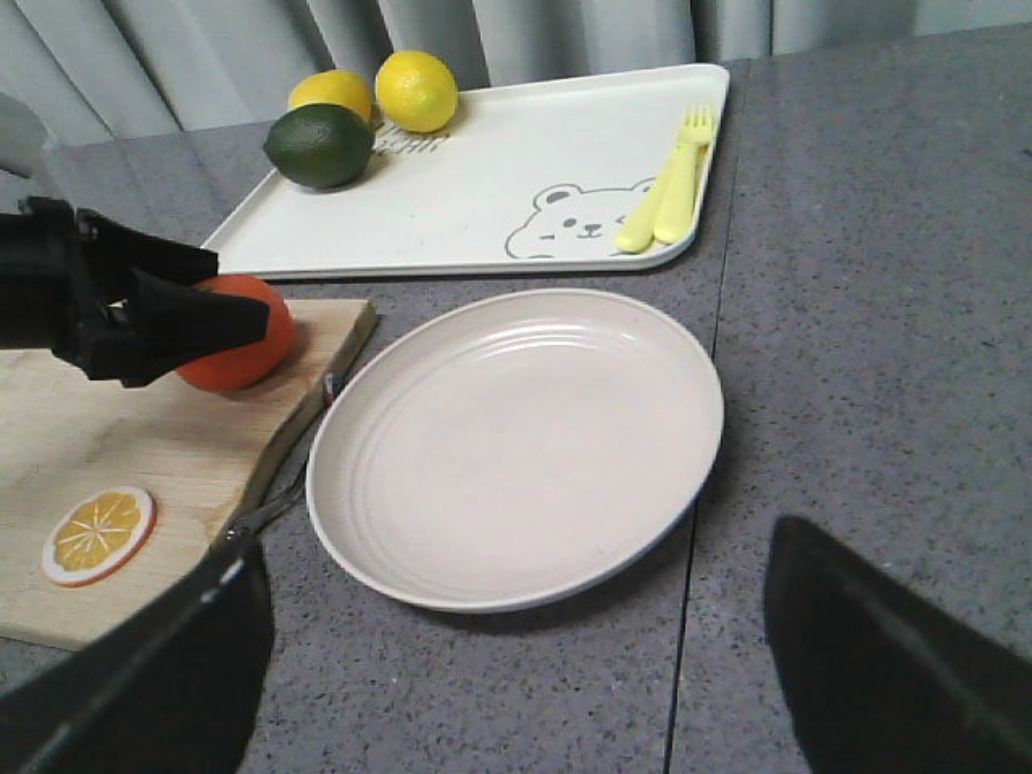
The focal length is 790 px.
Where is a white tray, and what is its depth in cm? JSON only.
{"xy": [539, 165], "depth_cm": 60.0}
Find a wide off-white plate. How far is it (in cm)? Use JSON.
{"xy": [528, 439], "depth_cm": 38.9}
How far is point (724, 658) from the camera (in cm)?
28.4
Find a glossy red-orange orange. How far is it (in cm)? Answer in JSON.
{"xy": [231, 370], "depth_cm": 44.2}
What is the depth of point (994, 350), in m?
0.355
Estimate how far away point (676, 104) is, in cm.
61.2
